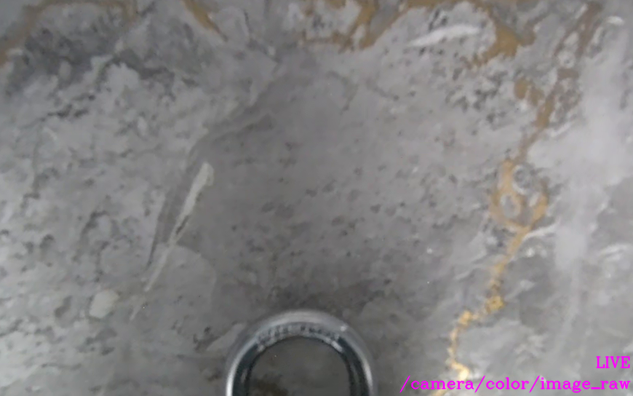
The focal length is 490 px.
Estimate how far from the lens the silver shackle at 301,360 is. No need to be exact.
0.09 metres.
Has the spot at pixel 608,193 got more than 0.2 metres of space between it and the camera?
No.
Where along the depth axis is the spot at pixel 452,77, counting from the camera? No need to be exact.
0.08 metres.
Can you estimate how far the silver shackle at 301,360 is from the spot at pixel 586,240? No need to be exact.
0.05 metres.
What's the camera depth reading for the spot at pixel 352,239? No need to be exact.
0.08 metres.
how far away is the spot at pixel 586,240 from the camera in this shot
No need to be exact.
0.08 metres.
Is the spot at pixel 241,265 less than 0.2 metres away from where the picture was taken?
Yes.
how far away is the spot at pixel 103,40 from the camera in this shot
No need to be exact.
0.08 metres.
